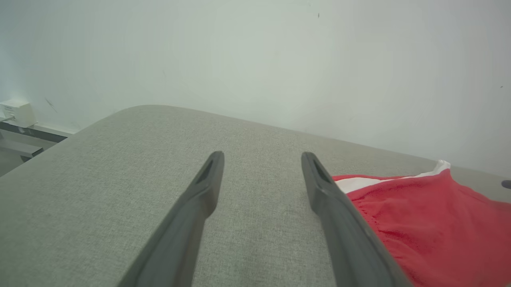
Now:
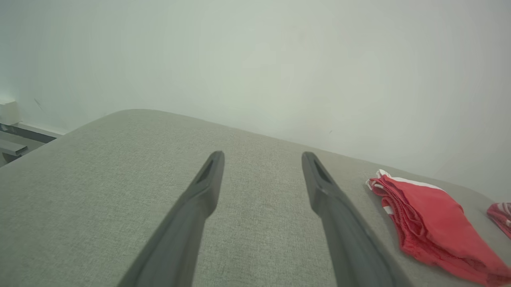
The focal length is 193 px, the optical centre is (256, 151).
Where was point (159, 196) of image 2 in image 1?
[167, 205]
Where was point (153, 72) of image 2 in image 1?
[160, 65]
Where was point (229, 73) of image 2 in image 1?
[240, 61]
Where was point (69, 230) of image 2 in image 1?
[68, 249]
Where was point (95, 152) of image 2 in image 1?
[99, 155]
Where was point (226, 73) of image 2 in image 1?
[236, 61]
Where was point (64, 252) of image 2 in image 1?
[62, 277]
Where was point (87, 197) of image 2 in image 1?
[89, 209]
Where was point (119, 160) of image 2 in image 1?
[124, 164]
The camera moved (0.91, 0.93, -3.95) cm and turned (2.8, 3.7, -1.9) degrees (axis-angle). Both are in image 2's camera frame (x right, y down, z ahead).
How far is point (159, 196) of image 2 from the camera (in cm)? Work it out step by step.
Same point in image 1: (167, 205)
Lens distortion: small
Corrected for the turn = (167, 205) rotated by (-2.8, -3.7, 1.9) degrees = (148, 214)
Disparity in y = 214 − 196 = 18 px
Pixels from centre = 214 − 151 = 63 px
Depth = (focal length × move down − pixels from centre × move ahead) / disparity = (193 × 0.93 − 63 × (-3.95)) / 18 = (179.49 − (-248.85)) / 18 = 428.34 / 18 = 23.8 cm
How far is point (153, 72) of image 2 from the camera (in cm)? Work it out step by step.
Same point in image 1: (160, 65)
Lens distortion: small
Corrected for the turn = (160, 65) rotated by (-2.8, -3.7, 1.9) degrees = (149, 70)
Disparity in x = 149 − 153 = -4 px, too small to triangulate
Depth by eye ≈ 60.2 cm
